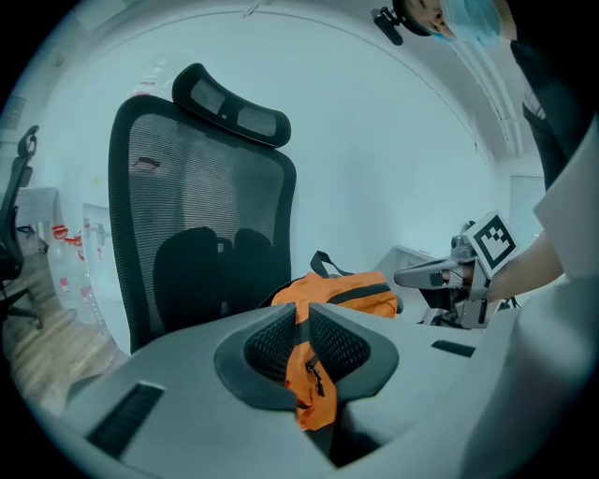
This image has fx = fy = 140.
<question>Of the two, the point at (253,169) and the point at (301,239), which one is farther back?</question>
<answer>The point at (301,239).</answer>
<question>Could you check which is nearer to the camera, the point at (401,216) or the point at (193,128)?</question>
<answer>The point at (193,128).</answer>
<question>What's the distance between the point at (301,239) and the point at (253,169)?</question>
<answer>34.7 centimeters.</answer>
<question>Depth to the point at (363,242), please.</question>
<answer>69.1 centimeters.</answer>
